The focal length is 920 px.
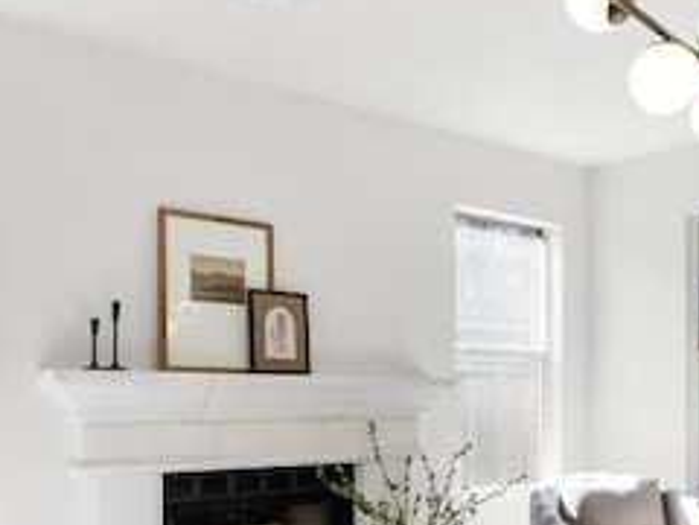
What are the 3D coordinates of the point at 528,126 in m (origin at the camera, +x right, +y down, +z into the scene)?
(0.97, -0.70, 4.93)

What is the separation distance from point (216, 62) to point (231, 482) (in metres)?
1.83

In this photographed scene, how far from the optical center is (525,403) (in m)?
5.30

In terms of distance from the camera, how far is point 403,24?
3.72 metres

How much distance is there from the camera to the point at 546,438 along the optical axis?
531 cm

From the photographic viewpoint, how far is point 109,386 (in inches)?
146

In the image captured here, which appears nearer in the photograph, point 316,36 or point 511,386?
point 316,36

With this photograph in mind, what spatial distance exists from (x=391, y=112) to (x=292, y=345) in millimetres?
1329

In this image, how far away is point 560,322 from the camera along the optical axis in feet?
17.9

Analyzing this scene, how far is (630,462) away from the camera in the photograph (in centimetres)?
519

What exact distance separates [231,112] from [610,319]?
8.43 ft

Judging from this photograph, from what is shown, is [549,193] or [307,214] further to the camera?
[549,193]

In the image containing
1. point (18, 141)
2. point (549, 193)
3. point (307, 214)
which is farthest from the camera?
point (549, 193)

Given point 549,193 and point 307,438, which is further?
point 549,193

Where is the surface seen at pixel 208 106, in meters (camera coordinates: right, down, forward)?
(-0.60, -0.66, 4.34)

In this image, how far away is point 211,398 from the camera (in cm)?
400

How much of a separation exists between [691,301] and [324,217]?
7.05 feet

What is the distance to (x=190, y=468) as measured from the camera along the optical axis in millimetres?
3924

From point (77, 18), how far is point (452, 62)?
1500 millimetres

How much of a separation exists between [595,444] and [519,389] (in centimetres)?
65

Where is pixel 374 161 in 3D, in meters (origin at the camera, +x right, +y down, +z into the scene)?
(0.15, -0.49, 4.82)

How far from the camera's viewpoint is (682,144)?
5.12m

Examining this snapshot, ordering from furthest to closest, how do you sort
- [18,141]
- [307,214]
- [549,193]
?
[549,193] → [307,214] → [18,141]
